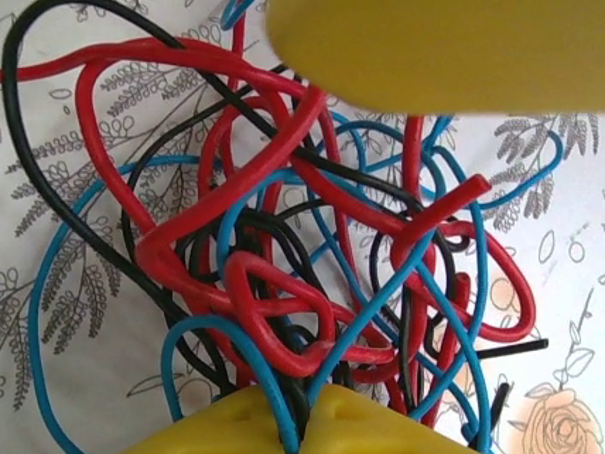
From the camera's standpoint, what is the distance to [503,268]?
0.490 ft

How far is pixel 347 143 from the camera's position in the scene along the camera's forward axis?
14.5 centimetres

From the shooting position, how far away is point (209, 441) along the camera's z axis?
0.07 metres

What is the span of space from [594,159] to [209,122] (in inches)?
4.90

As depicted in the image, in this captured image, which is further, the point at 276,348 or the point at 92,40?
the point at 92,40

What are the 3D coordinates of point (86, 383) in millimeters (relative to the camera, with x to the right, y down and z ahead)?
(-44, 32, 110)

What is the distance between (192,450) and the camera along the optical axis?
72 mm

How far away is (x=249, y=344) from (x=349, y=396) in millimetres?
23

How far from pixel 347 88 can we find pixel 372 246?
0.09 meters

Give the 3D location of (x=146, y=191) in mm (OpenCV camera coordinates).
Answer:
(-35, -8, 123)

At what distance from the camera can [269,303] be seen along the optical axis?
9.1 centimetres

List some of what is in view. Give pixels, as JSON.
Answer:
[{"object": "cables", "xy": [293, 245]}]

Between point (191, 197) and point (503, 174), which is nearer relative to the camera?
point (191, 197)

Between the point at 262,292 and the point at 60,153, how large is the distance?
57mm

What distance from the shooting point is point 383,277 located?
13.9 cm

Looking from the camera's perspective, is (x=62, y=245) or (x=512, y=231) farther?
(x=512, y=231)

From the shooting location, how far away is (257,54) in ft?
0.47

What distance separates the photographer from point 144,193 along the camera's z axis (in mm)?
123
